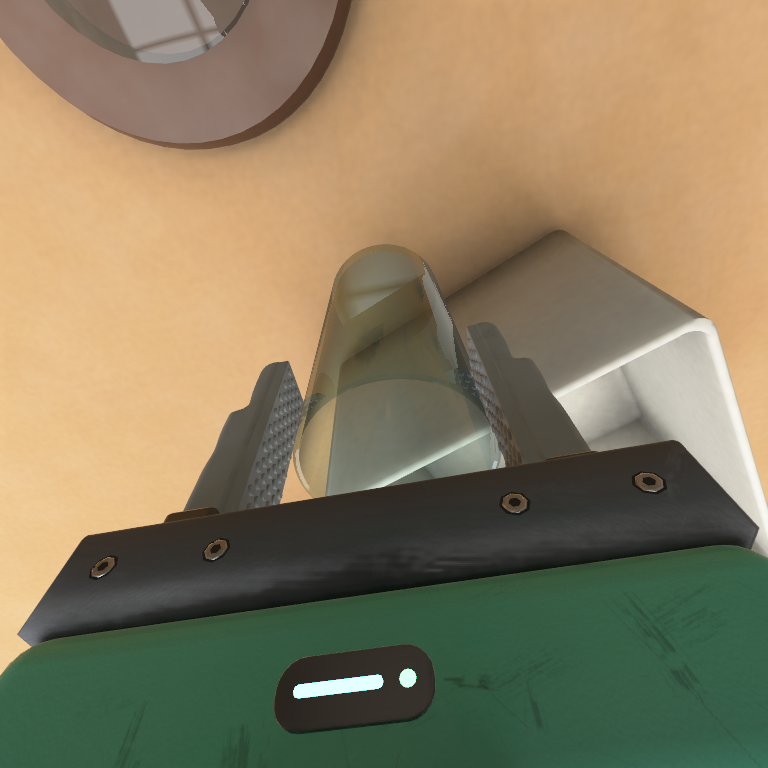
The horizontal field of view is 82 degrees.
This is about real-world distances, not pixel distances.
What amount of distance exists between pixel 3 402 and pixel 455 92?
429 millimetres

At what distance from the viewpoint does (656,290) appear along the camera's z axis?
20.3 centimetres

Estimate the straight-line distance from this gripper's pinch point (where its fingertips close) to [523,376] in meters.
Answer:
0.059

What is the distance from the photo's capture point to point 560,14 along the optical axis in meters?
0.248

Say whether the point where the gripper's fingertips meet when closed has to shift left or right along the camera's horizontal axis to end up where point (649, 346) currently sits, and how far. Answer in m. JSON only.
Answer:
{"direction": "right", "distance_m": 0.110}

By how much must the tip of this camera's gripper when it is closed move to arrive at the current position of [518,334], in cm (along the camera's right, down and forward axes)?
(7.4, -2.0, 7.4)

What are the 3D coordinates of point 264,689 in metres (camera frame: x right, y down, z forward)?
(-0.015, 0.037, 0.053)

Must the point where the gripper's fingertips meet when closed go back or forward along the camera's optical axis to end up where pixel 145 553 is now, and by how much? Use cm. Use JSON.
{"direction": "back", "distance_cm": 8.8}

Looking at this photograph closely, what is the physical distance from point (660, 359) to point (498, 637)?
251 millimetres

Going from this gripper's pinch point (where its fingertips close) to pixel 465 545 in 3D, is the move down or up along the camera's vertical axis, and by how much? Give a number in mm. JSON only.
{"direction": "down", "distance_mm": 31}

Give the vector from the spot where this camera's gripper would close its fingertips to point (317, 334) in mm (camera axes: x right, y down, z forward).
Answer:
(-52, -33, 184)

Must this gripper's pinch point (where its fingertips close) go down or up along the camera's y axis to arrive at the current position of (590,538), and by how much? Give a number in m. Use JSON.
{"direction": "down", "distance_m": 0.029}

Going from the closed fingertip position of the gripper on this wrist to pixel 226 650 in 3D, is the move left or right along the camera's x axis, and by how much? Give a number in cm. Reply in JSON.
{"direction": "left", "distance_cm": 2.0}

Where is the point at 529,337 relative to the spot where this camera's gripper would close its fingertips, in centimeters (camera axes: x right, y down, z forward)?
(7.8, -1.8, 6.7)

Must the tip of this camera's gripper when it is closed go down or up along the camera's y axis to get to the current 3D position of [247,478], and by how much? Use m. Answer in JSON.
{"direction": "down", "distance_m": 0.030}

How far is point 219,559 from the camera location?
7.3 centimetres

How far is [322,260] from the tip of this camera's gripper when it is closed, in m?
0.179

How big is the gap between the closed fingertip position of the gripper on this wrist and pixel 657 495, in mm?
110

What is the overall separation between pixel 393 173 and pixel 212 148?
112 mm

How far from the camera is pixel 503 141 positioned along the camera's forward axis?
281 mm
